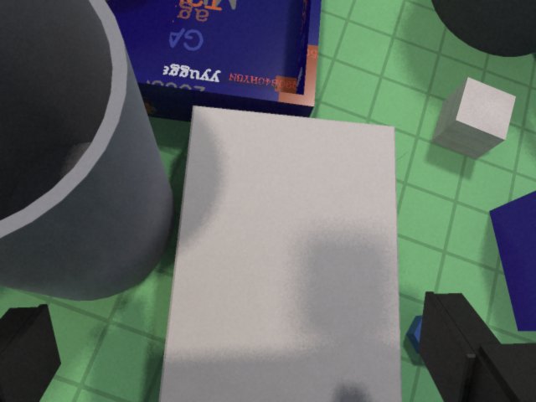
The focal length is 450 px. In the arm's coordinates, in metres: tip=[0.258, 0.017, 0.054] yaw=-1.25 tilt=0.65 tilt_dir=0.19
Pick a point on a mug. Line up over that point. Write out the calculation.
Mug: pixel (49, 134)
Spot straight below the gripper: (234, 328)
Offset right in the picture ≈ -0.076 m
Offset up in the picture ≈ 0.080 m
Picture right, in the arm's axes = (cos(yaw), sin(yaw)) = (cos(-1.25), sin(-1.25)) = (0.315, -0.949)
Picture up, in the arm's axes = (-sin(yaw), cos(yaw)) = (0.949, 0.315)
Move = offset right * picture right + offset up * picture up = -0.076 * (0.315, -0.949) + 0.080 * (0.949, 0.315) = (0.052, 0.097) m
New position = tip + move = (0.258, 0.017) + (0.052, 0.097) = (0.310, 0.114) m
Distance to move = sqrt(0.052^2 + 0.097^2) = 0.110 m
Already lined up (within 0.02 m)? 0.110 >= 0.02, so no
